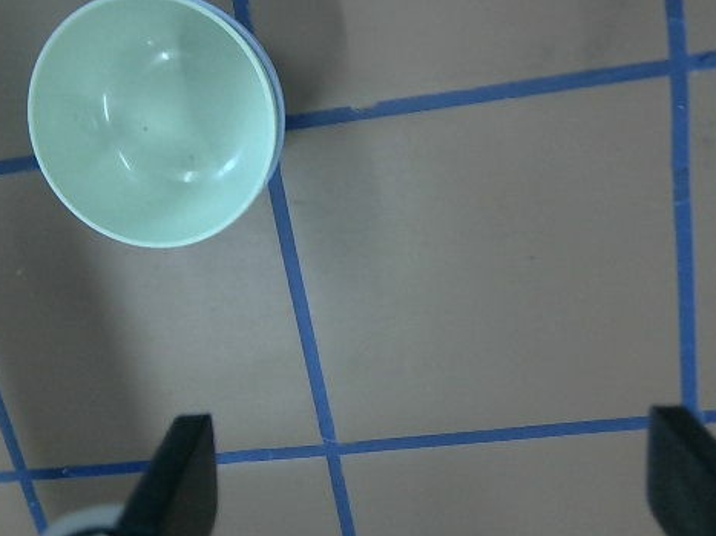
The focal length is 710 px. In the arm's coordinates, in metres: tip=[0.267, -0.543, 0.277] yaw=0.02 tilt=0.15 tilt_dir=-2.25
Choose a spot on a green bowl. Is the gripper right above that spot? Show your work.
Green bowl: at (158, 109)
Spot straight below the gripper: (437, 161)
Offset right in the image ≈ -0.170 m
Offset up in the image ≈ 0.035 m
Image right, in the arm's axes = (cos(yaw), sin(yaw)) = (cos(0.02), sin(0.02)) = (1.000, 0.020)
Image up, in the arm's axes = (-sin(yaw), cos(yaw)) = (-0.020, 1.000)
Move = offset right × image right + offset up × image up = -0.170 × (1.000, 0.020) + 0.035 × (-0.020, 1.000) = (-0.171, 0.032) m
Goal = tip + move = (0.267, -0.543) + (-0.171, 0.032) = (0.096, -0.511) m
Distance to move = √((-0.171)² + 0.032²) = 0.174 m
Lined up (within 0.02 m)? 0.174 ≥ 0.02, so no
